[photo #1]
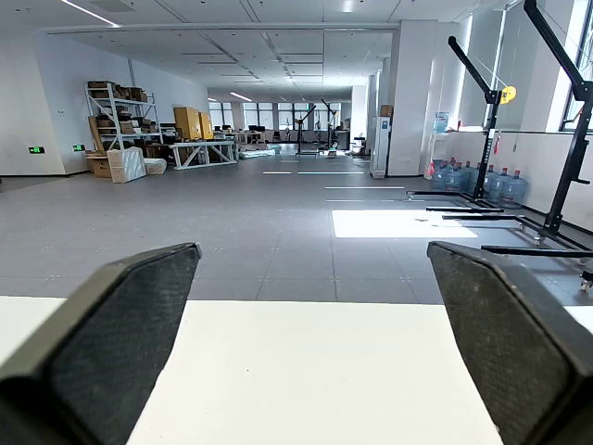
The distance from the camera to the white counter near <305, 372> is 0.307 m.
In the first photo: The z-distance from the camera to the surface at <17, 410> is 0.044 m.
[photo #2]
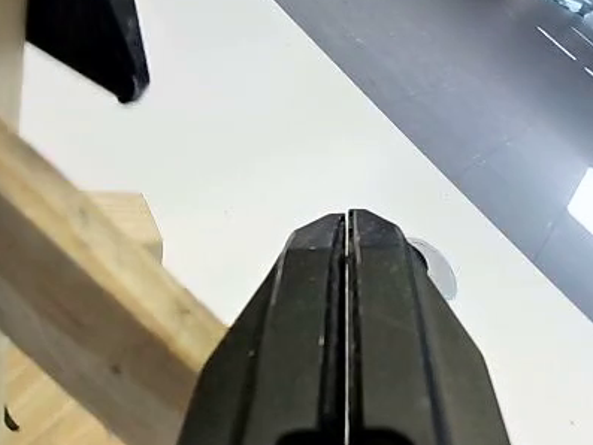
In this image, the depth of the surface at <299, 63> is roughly 0.484 m.
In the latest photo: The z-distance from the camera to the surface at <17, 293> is 0.088 m.
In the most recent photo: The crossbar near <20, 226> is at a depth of 0.081 m.
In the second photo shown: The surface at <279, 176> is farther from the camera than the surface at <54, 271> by 0.271 m.
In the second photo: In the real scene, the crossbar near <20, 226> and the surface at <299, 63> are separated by 0.441 m, point to point.
